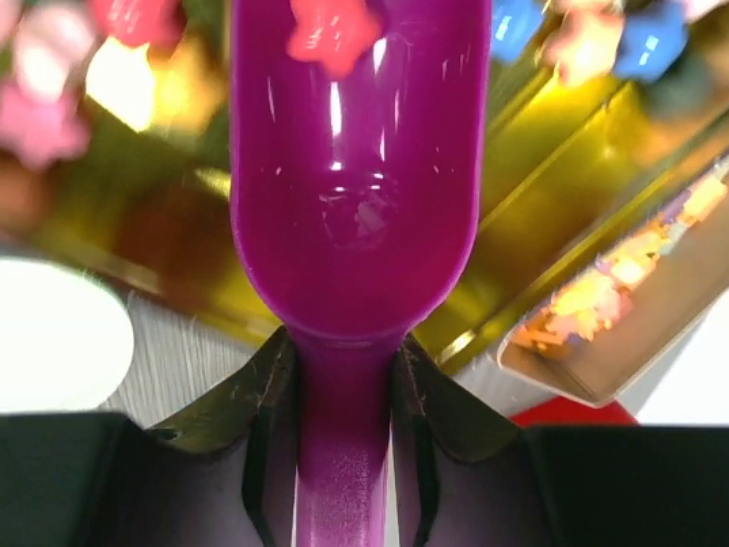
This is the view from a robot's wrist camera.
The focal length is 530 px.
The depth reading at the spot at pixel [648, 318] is 0.387 m.
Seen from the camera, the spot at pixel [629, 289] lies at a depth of 0.391 m.
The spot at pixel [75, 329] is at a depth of 0.204 m.
